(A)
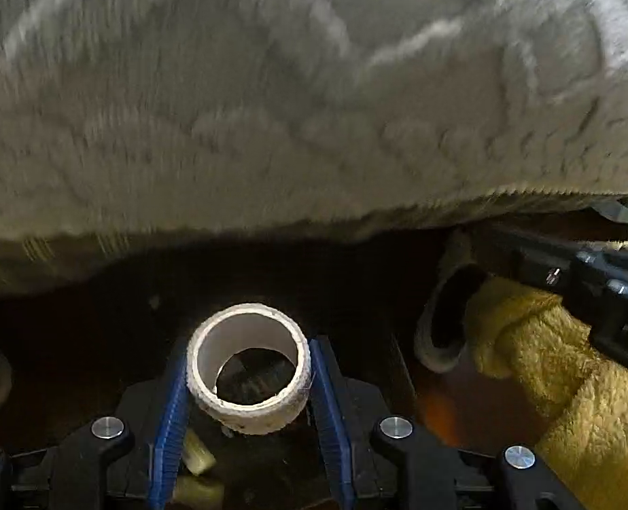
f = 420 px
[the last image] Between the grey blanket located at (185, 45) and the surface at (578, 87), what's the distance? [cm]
~16.6 centimeters
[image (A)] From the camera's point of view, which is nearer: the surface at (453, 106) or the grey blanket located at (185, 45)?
the grey blanket located at (185, 45)
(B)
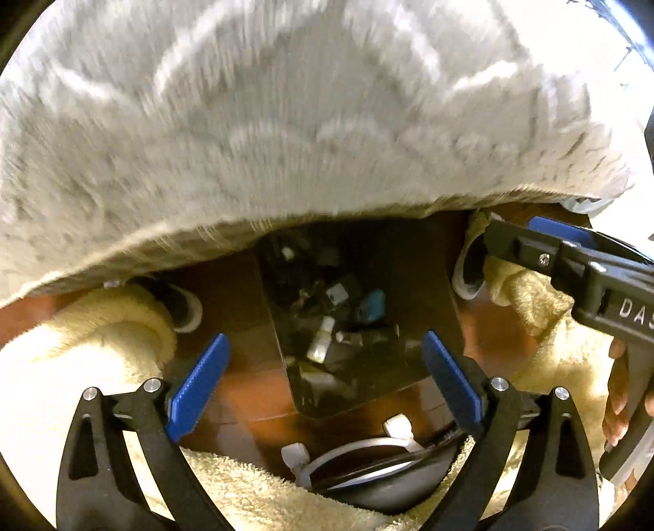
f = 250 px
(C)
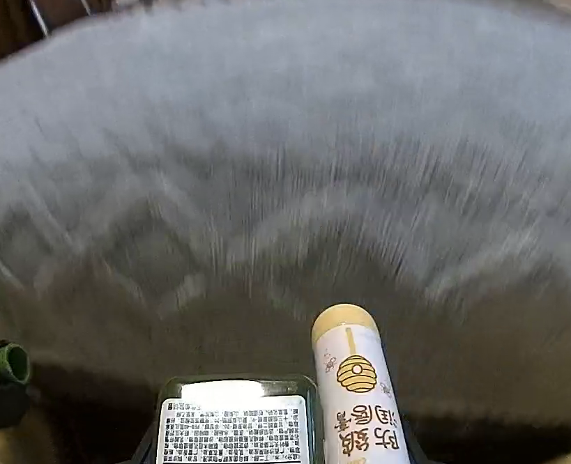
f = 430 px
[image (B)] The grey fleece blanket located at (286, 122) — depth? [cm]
~7.0 centimeters
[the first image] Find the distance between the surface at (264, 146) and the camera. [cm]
~12.7 centimeters
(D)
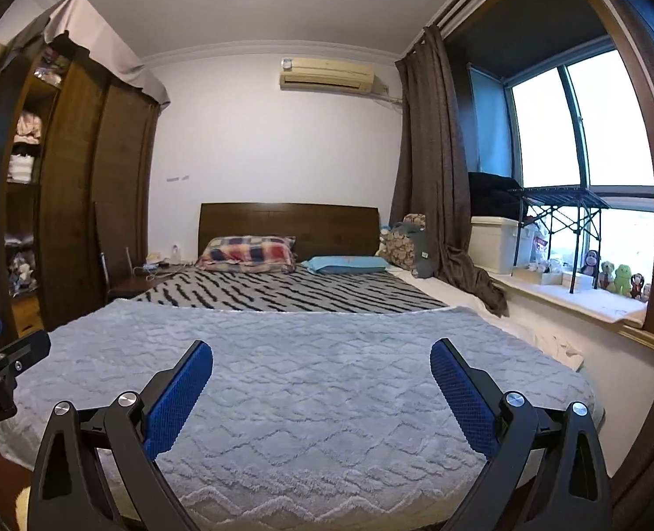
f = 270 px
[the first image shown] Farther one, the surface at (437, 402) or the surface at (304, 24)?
the surface at (437, 402)
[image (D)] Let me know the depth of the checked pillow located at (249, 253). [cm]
~175.2 centimeters
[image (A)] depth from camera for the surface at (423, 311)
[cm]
~57.1 centimeters
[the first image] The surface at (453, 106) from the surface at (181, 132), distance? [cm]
~9.4 centimeters
